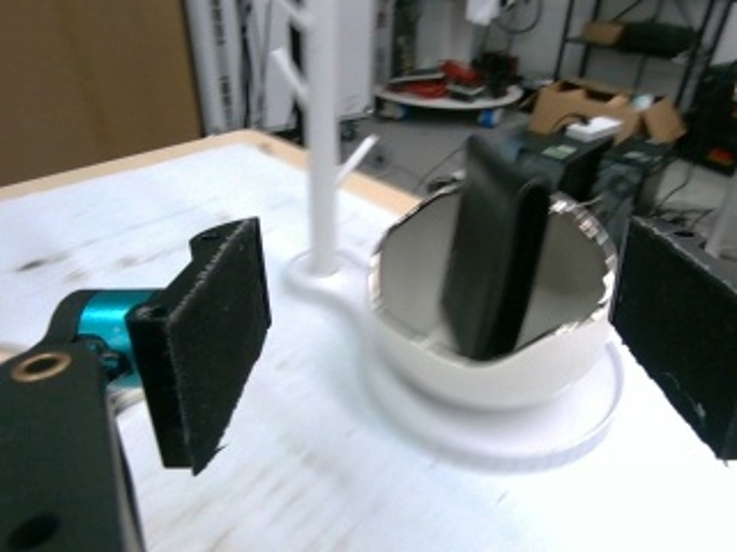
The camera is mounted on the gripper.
[request] checking depth order, point [137, 424] or point [602, 37] nearer the camera?
[reply] Point [137, 424]
[request] What's the z-distance of point [632, 442] from the camera? In meters, please.
[reply] 0.27 m
[request] How far is point [632, 442] away from point [588, 166]? In meters, please.
[reply] 1.46 m
[request] what's the real distance point [137, 424] to point [602, 37]
In meters, please.
[reply] 2.88 m
[request] What is the true 3D distance from point [65, 136] to point [480, 40]? In meters, please.
[reply] 2.23 m
[request] Compare the depth of point [480, 40] and point [588, 166]. Which is farther?
[reply] Point [480, 40]
[request] Determine whether point [65, 136] is positioned at a distance of less than 0.8 m from the camera. (Y/N)
[reply] N
